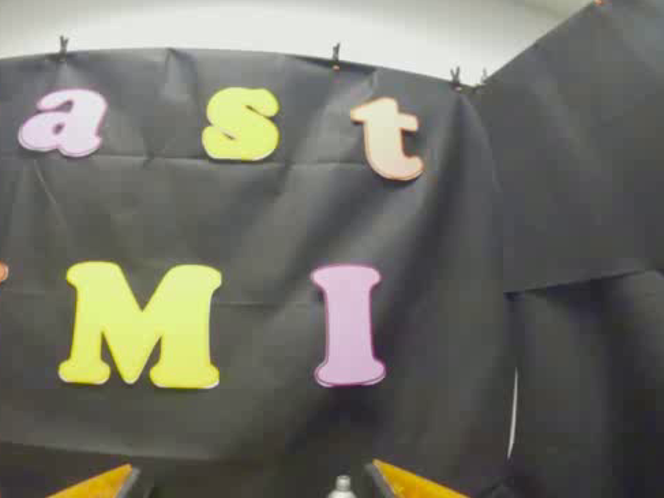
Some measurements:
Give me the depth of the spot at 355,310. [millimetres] The z-distance from the camera to the spot at 355,310 is 965 mm.
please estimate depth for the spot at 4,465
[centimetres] The spot at 4,465 appears at a camera distance of 64 cm.
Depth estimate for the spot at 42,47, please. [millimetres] The distance between the lens and the spot at 42,47 is 1056 mm.
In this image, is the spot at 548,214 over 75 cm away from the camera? Yep
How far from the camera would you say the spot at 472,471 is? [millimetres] The spot at 472,471 lies at roughly 901 mm from the camera.
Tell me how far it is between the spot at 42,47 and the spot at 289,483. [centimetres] From the spot at 42,47 to the spot at 289,483 it is 159 cm.
